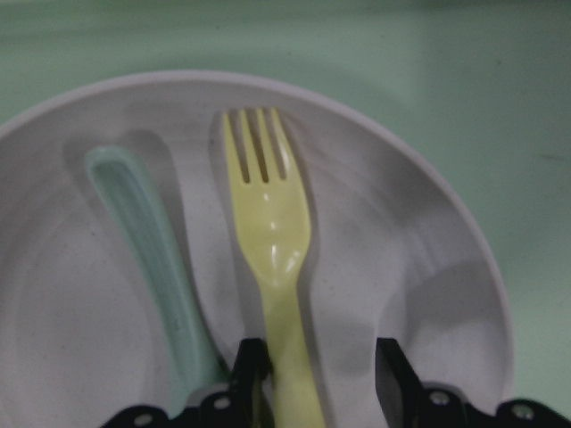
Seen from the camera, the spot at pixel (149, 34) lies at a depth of 13.0 cm.
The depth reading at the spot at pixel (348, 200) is 14.2 cm.
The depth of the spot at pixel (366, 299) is 15.2 cm.
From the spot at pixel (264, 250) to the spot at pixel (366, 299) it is 4.4 cm.
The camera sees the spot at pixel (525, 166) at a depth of 14.7 cm.
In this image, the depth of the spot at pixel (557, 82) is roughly 14.1 cm.
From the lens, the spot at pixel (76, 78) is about 13.1 cm away.
